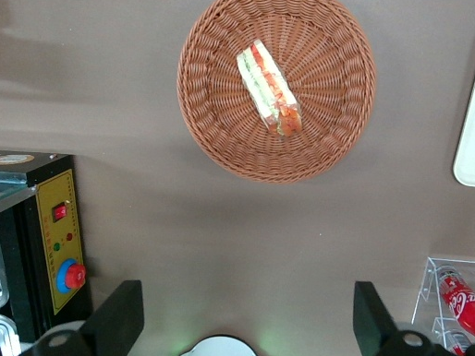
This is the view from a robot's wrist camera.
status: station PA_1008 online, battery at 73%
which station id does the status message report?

the status message reports station PA_1008.

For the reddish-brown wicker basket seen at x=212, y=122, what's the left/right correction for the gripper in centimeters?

left: 9.1 centimetres

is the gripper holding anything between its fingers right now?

no, nothing is gripped

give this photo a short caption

robot gripper over a table with a wrapped sandwich

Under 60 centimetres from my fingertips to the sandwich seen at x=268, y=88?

yes

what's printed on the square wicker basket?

the basket is round, with no printing visible

